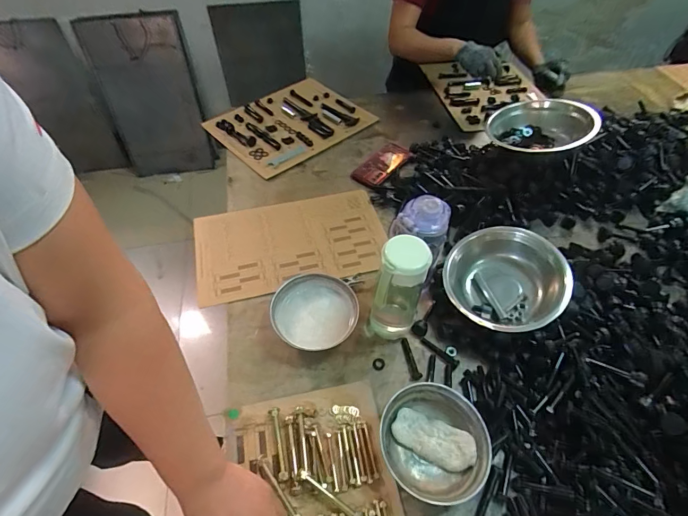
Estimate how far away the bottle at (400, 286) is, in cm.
58.9
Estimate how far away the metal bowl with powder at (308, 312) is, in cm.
64.9
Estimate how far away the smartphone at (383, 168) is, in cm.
92.8
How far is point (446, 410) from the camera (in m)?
0.502
